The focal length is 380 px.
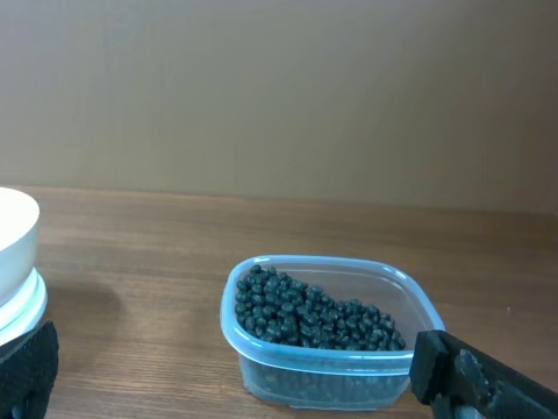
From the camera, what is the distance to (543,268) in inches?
20.37

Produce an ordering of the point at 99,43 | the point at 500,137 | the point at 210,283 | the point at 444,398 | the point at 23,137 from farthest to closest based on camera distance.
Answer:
the point at 500,137
the point at 23,137
the point at 99,43
the point at 210,283
the point at 444,398

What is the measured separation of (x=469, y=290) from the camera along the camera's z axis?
457mm

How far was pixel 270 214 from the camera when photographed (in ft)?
1.909

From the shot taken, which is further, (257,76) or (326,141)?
(326,141)

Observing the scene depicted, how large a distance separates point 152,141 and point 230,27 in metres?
0.208

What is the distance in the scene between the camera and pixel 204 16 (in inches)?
20.28

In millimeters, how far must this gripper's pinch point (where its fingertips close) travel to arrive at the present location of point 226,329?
174

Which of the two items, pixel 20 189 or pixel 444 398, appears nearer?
pixel 444 398

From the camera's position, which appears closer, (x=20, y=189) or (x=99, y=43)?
(x=99, y=43)

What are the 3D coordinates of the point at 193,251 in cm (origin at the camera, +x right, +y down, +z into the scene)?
(-10.9, 5.4, 47.0)

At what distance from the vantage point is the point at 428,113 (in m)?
0.595

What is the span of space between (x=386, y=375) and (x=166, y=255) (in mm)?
297

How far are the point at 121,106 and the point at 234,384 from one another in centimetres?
44.6

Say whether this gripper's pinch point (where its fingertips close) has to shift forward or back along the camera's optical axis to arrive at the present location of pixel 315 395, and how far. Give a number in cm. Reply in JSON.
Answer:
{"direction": "forward", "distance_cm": 17.5}

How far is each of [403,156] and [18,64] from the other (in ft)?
2.003

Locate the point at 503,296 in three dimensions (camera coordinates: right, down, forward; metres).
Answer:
(0.253, 0.098, 0.452)

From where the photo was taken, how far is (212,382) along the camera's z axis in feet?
0.989

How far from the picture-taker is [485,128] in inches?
24.04

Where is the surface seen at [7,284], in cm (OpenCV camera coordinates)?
(-21.6, 6.0, 27.8)

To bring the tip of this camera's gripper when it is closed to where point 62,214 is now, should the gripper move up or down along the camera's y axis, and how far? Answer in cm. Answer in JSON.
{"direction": "up", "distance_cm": 2.7}

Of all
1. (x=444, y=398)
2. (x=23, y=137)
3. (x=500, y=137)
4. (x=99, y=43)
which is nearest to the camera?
(x=444, y=398)

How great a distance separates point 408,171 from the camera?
63.5 centimetres

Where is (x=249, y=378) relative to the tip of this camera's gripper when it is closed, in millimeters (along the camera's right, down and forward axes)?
(-13, 93, 188)

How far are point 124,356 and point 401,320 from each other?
238 mm

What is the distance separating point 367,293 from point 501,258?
0.917 feet

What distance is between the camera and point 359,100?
580 mm
